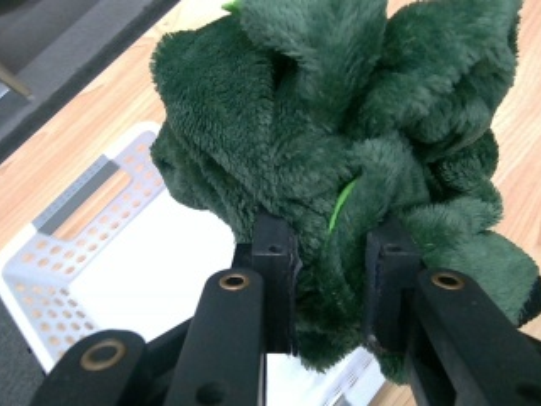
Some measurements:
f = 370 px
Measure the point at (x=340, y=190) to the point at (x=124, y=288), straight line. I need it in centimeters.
Approximately 30.5 centimeters
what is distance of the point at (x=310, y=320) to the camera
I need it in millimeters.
Approximately 92 millimeters
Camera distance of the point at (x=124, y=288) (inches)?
Approximately 13.3 inches
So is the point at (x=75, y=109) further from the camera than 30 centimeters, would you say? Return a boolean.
True
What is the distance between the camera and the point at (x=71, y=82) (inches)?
Approximately 49.7 inches
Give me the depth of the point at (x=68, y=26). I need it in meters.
Approximately 1.364 meters
